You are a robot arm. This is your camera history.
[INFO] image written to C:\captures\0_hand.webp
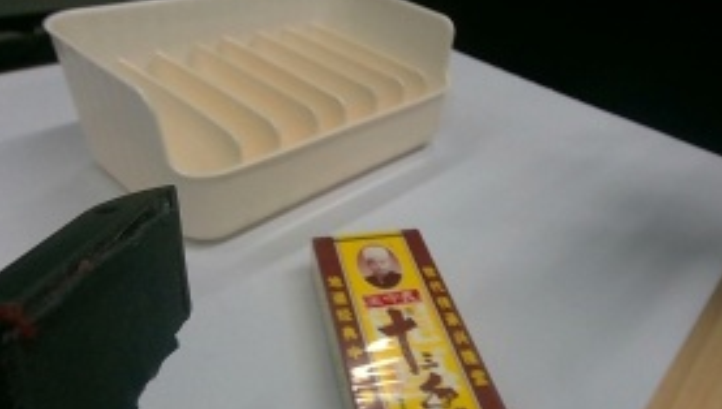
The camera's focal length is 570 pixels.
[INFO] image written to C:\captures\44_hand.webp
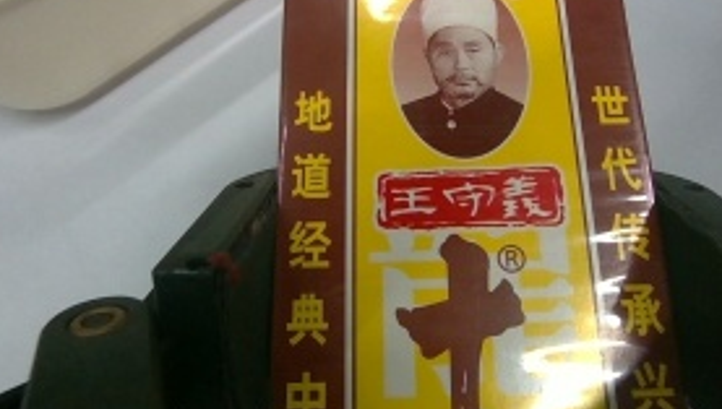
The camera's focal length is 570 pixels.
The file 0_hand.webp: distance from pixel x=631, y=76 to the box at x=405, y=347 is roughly 783 millimetres
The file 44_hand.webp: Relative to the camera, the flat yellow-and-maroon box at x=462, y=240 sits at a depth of 73 millimetres.
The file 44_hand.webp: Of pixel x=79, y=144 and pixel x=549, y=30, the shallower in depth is pixel x=549, y=30.
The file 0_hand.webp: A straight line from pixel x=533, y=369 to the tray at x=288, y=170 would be 165 millimetres long.
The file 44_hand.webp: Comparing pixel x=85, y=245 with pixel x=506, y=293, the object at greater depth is pixel x=85, y=245.
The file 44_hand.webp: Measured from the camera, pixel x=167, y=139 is 175 millimetres away.
